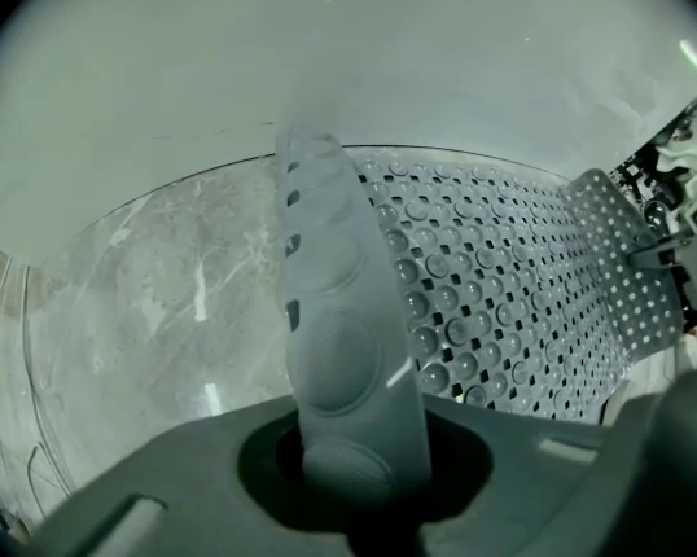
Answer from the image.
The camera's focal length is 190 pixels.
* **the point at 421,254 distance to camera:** 0.149 metres
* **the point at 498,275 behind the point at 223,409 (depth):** 0.048 metres
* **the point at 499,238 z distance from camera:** 0.167 metres
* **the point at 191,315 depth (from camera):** 0.123 metres
